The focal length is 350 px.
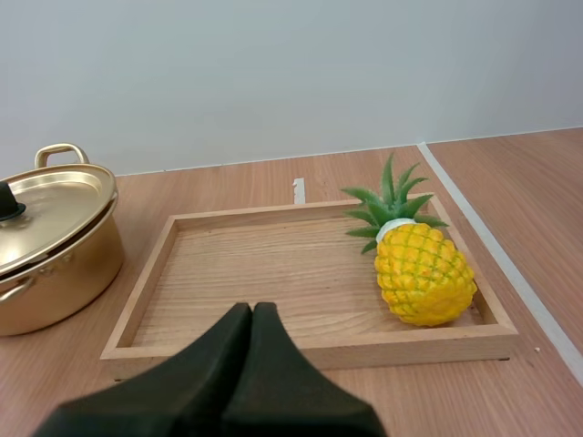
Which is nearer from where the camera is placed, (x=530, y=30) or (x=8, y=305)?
(x=8, y=305)

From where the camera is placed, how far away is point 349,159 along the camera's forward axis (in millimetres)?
456

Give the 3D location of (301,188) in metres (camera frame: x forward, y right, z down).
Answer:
(0.415, 0.008, -0.040)

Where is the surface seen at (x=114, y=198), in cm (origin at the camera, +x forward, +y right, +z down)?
(29.7, -15.2, -2.0)

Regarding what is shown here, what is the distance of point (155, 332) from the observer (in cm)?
25.7

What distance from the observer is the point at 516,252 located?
292 mm

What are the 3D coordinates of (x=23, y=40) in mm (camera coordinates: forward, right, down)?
(385, -297, -200)

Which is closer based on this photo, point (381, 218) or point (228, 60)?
point (381, 218)

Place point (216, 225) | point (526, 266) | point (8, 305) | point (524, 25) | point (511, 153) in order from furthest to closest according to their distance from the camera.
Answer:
point (511, 153)
point (524, 25)
point (216, 225)
point (526, 266)
point (8, 305)

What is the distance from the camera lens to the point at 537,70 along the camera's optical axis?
1.347 feet

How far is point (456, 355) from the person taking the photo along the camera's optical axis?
21.9 centimetres

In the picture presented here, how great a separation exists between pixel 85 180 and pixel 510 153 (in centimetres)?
47.1

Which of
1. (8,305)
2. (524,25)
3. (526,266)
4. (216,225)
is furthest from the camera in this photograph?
(524,25)

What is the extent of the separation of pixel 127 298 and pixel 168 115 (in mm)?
245

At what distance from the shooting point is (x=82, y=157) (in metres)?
0.36

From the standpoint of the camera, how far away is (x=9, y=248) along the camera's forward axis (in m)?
0.25

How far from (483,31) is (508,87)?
0.266 feet

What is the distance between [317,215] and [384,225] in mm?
93

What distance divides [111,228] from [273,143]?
0.777ft

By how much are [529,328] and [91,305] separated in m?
0.34

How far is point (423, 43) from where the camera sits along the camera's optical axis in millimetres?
390

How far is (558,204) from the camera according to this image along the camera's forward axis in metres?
0.34
